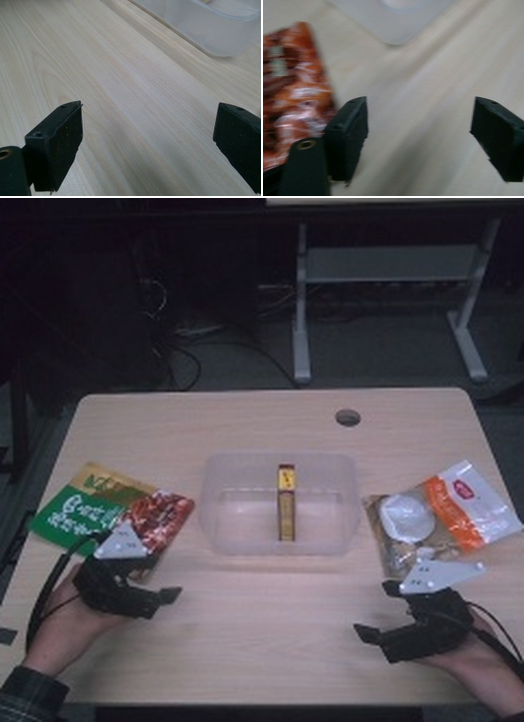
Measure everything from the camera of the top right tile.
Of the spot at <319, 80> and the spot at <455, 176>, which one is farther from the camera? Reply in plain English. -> That's the spot at <319, 80>.
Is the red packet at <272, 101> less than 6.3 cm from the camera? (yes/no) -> no
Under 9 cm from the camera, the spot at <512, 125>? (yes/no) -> yes
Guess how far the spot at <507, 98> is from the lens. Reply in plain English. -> Depth: 15.8 cm.
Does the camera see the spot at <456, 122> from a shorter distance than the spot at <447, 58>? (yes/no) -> yes
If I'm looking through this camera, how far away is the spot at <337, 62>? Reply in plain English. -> It's about 17.9 cm away.
